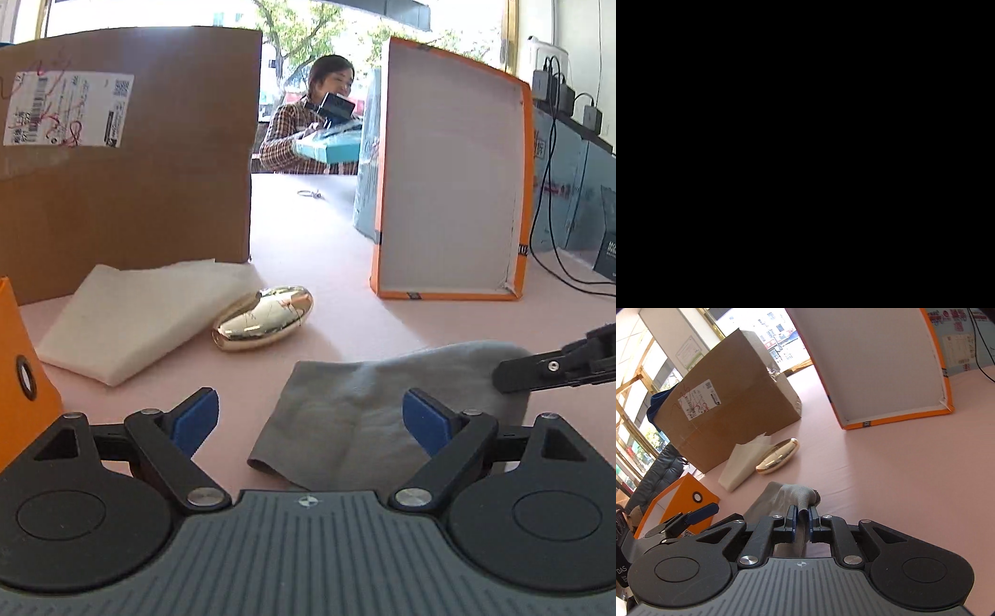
(1) If I'm looking through this camera, how far away is the gold case located at (779, 455) (inches)? No need to be exact. Just the number.
Solution: 13
(2) Judging from the image, how far is the gold case located at (779, 455) from the spot at pixel (667, 371) (inches)? No need to be exact. Just the number.
Solution: 138
(3) What's the depth of the spot at pixel (938, 407) in this frame (inches)? No need to be exact. Just the number.
Solution: 9
